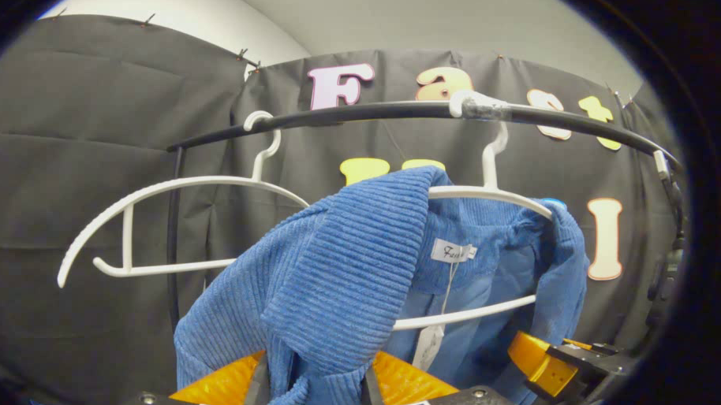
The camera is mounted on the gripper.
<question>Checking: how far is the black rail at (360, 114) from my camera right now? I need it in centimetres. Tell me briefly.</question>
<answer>The depth at the black rail at (360, 114) is 23.3 centimeters.</answer>
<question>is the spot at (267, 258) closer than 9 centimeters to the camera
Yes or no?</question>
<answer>no</answer>
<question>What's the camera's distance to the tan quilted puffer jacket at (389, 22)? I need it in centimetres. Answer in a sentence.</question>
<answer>No tan quilted puffer jacket in view, so I can't say.</answer>
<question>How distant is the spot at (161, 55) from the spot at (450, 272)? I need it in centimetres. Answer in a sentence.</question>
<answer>Going straight from the spot at (450, 272) to the spot at (161, 55) covers 130.3 centimeters.</answer>
